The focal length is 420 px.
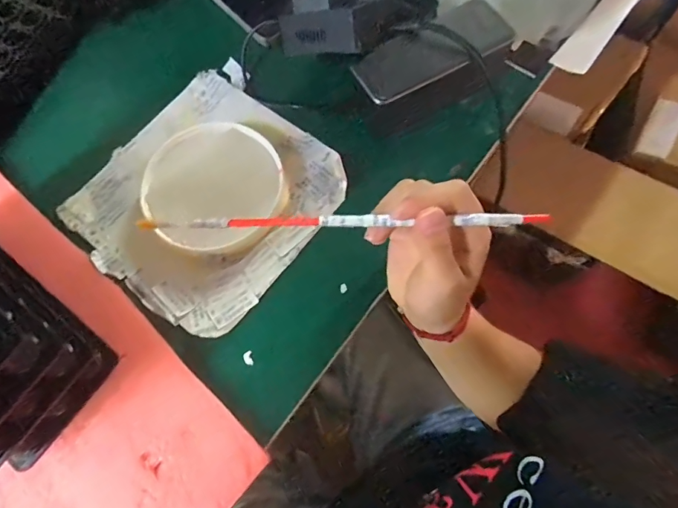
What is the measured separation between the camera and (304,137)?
0.373 metres

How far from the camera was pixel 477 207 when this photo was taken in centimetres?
25.3

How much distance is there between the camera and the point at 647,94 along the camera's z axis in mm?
860

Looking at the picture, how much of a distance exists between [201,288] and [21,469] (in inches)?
6.90

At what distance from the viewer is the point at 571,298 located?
2.736ft

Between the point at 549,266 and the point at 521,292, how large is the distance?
7.8cm

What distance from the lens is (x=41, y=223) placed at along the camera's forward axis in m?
0.343

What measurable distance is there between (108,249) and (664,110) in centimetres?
99.1

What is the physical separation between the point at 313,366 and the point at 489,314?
0.696 meters

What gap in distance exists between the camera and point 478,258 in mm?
274

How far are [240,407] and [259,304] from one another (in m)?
0.076

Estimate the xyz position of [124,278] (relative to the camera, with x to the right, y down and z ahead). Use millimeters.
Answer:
(-177, 20, 326)

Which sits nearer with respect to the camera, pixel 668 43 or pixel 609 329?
pixel 609 329

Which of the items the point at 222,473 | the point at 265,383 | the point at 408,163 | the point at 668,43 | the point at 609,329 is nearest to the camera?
the point at 222,473

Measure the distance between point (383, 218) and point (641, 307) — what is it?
0.729m

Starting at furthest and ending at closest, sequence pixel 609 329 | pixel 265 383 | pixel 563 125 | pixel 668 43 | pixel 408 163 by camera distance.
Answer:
pixel 668 43, pixel 563 125, pixel 609 329, pixel 408 163, pixel 265 383

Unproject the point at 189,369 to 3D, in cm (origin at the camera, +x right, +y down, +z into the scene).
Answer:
(-11.3, 8.7, 30.3)

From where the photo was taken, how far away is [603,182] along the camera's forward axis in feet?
2.931

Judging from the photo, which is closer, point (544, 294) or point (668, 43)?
point (544, 294)

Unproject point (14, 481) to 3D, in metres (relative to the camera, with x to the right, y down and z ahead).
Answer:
(-0.225, 0.158, 0.267)

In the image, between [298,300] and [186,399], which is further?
[298,300]

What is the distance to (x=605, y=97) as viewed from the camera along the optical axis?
87.0 cm

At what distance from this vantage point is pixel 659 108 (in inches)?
33.59
